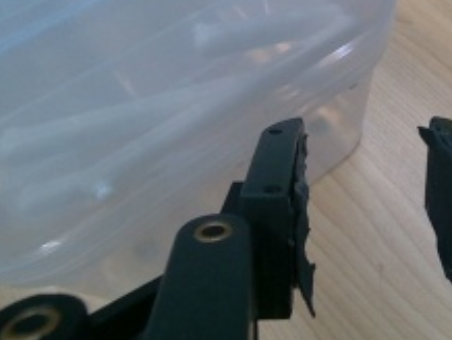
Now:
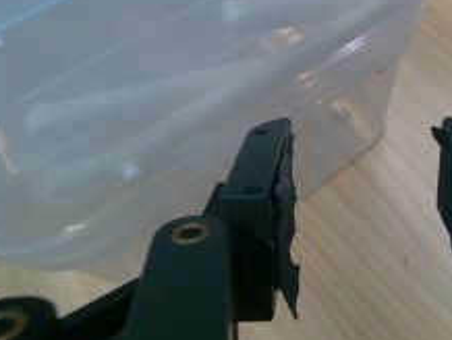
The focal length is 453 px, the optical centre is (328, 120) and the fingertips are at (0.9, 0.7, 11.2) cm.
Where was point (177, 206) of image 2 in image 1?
[154, 220]
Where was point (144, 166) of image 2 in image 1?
[117, 185]
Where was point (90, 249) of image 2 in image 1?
[66, 265]
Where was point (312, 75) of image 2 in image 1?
[283, 92]
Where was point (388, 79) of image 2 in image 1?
[361, 93]
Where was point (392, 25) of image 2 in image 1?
[363, 43]
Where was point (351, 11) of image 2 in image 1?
[320, 30]
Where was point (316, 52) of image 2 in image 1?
[287, 71]
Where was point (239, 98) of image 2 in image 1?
[211, 117]
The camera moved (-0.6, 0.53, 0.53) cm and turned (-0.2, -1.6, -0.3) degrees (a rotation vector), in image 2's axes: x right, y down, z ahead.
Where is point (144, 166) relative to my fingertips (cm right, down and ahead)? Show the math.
Same point in image 1: (117, 185)
Lens distortion: small
Corrected for the turn = (117, 185) rotated by (0.2, 1.6, 0.3) degrees = (132, 182)
Parallax in y = 182 - 166 = 16 px
Pixels from centre = 182 - 120 = 62 px
Depth = (focal length × move down - pixels from centre × move ahead) / parallax = (453 × 0.53 - 62 × 0.53) / 16 = (240.09 - 32.86) / 16 = 207.23 / 16 = 13.0 cm
Right of the camera = (x - centre x) × depth / focal length = (144 - 328) × 13.0 / 453 = -5.3 cm
Down from the camera = (y - centre y) × depth / focal length = (166 - 120) × 13.0 / 453 = 1.3 cm
From the fingertips = (right, down, depth) - fingertips = (-5.3, 1.3, 13.0) - (0.9, 0.7, 11.2) = (-6.2, 0.6, 1.8) cm
Would the fingertips close on that exact spot? no
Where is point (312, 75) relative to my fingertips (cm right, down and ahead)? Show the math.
Same point in image 1: (283, 92)
Lens distortion: small
Corrected for the turn = (283, 92) rotated by (0.2, 1.6, 0.3) degrees = (296, 90)
Parallax in x = 296 - 312 = -16 px
Pixels from centre = 296 - 328 = -32 px
Depth = (focal length × move right - pixels from centre × move ahead) / parallax = (453 × (-0.6) - (-32) × 0.53) / (-16) = (-271.8 - (-16.96)) / (-16) = -254.84 / (-16) = 15.9 cm
Right of the camera = (x - centre x) × depth / focal length = (312 - 328) × 15.9 / 453 = -0.6 cm
Down from the camera = (y - centre y) × depth / focal length = (75 - 120) × 15.9 / 453 = -1.6 cm
From the fingertips = (right, down, depth) - fingertips = (-0.6, -1.6, 15.9) - (0.9, 0.7, 11.2) = (-1.5, -2.3, 4.7) cm
Would the fingertips close on that exact spot? no
